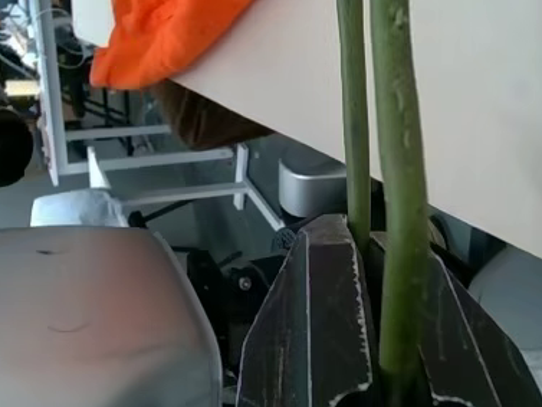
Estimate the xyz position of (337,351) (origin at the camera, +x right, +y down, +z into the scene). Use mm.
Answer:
(7, 16, 60)

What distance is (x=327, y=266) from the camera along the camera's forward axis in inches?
2.85

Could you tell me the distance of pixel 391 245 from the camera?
0.200 feet

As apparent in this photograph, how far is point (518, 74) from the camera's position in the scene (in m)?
0.12

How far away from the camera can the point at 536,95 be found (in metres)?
0.11

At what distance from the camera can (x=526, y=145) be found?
0.385 ft

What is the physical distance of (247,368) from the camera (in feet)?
0.21

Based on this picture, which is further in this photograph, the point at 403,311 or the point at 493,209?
the point at 493,209

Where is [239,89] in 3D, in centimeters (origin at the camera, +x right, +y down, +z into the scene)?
(-1.4, -5.2, 26.2)

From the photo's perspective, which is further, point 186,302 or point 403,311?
point 186,302

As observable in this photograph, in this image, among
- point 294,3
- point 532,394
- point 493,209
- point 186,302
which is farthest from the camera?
point 186,302

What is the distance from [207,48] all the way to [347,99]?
209mm

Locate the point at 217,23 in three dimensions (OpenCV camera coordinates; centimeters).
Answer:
(-2.3, -8.0, 25.4)

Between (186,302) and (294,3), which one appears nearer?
(294,3)

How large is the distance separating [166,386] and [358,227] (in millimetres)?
180

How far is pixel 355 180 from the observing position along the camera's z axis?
0.09 meters

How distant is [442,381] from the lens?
58mm

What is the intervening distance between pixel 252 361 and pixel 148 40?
12.42 inches

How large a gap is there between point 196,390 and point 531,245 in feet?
0.57

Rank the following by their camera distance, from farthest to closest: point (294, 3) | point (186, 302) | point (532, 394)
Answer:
point (186, 302), point (294, 3), point (532, 394)

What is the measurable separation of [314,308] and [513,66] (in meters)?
0.08

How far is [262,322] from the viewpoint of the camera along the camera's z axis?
68 millimetres
